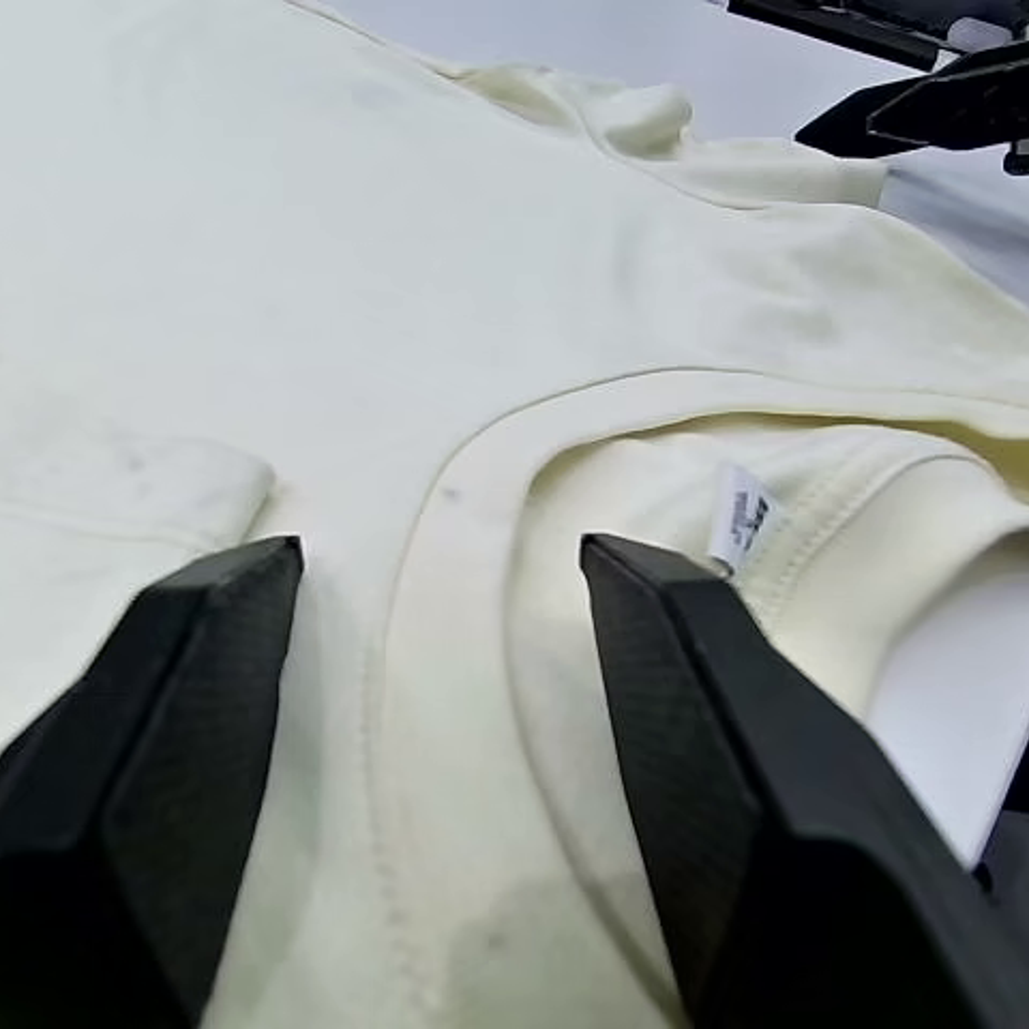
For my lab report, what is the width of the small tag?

1.0 cm

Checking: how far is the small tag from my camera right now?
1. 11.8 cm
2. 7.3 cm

1. 11.8 cm

